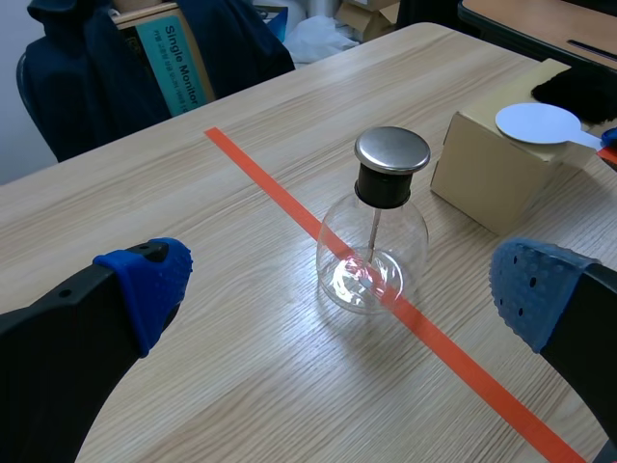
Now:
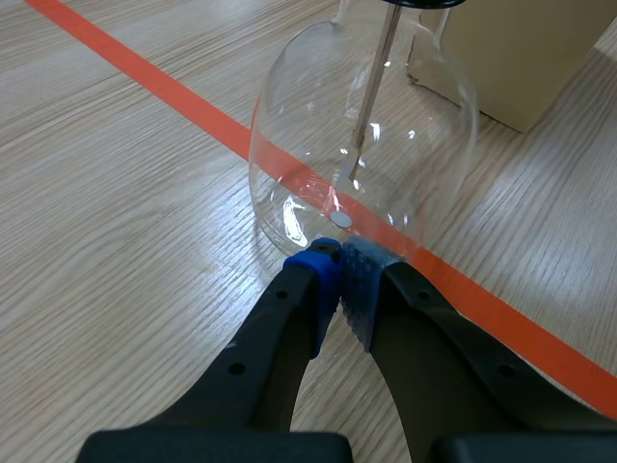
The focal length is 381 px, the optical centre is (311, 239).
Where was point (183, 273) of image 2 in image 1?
[279, 302]
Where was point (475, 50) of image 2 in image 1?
[466, 184]
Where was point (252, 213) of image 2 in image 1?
[316, 274]
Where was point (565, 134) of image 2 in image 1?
[532, 239]
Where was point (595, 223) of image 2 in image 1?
hidden
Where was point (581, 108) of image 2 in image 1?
[552, 220]
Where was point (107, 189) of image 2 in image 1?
[245, 253]
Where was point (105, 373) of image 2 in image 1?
[240, 344]
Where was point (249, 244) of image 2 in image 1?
[313, 291]
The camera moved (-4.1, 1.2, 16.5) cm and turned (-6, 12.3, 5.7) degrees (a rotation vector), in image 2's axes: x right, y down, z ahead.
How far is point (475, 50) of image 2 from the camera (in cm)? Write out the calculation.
Match in image 1: (466, 184)
Lens distortion: small
Without the rotation = (466, 184) rotated by (6, -12.3, -5.7) degrees = (372, 136)
Shift in x = 372 - 475 = -103 px
Pixels from centre = 372 - 311 = 61 px
Depth = (focal length * move right - pixels from centre * move ahead) / shift = (381 * (-4.1) - 61 * 16.5) / (-103) = (-1562.1 - 1006.5) / (-103) = -2568.6 / (-103) = 24.9 cm
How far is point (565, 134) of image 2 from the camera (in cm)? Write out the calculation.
Match in image 1: (532, 239)
Lens distortion: small
Without the rotation = (532, 239) rotated by (6, -12.3, -5.7) degrees = (432, 184)
Shift in x = 432 - 565 = -133 px
Pixels from centre = 432 - 311 = 121 px
Depth = (focal length * move right - pixels from centre * move ahead) / shift = (381 * (-4.1) - 121 * 16.5) / (-133) = (-1562.1 - 1996.5) / (-133) = -3558.6 / (-133) = 26.8 cm
